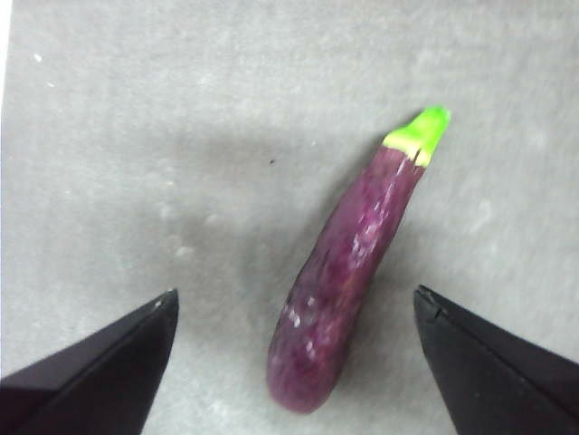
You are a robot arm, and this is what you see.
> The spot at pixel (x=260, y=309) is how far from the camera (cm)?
About 26.0 centimetres.
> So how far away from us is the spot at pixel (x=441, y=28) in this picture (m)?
About 0.215 metres.
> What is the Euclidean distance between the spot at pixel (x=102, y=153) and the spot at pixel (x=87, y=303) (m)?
roughly 0.119 metres
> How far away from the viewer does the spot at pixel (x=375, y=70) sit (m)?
Approximately 0.229 metres.
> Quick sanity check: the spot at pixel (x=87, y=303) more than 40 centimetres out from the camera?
No
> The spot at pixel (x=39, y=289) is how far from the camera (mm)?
Approximately 355 millimetres.
